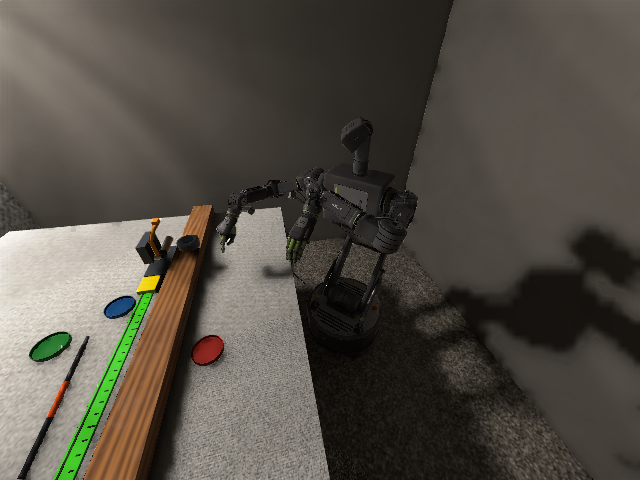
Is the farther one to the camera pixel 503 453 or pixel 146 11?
pixel 146 11

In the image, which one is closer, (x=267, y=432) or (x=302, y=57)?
(x=267, y=432)

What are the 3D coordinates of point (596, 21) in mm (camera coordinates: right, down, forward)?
(1115, -881, 952)

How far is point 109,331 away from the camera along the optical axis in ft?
2.982

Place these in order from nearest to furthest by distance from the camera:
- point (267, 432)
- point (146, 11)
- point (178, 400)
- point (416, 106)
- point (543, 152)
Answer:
point (267, 432), point (178, 400), point (543, 152), point (146, 11), point (416, 106)

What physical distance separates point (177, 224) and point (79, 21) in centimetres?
119.9

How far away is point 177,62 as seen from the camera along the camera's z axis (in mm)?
1487

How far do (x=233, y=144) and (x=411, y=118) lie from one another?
1.496 metres

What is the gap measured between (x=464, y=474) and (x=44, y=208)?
3.216 metres

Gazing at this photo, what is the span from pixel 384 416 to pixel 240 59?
2355 millimetres

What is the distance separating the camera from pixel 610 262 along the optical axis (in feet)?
3.262

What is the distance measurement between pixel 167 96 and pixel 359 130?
1.471 m

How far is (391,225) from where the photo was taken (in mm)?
699

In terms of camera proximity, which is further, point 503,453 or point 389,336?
point 389,336

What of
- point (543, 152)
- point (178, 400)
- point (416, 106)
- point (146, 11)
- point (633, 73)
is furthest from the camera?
point (416, 106)

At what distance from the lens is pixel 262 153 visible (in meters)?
1.925

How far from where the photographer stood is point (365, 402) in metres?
1.381

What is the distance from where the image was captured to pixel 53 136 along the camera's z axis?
5.157 feet

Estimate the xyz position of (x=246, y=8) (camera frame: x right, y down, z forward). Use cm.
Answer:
(-43.9, -138.2, 141.0)

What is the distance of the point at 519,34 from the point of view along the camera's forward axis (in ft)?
4.037

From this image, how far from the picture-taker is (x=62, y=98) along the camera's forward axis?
4.825 ft

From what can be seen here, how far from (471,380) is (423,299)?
636mm

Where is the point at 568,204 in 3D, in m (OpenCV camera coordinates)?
(1.170, -0.167, 1.112)
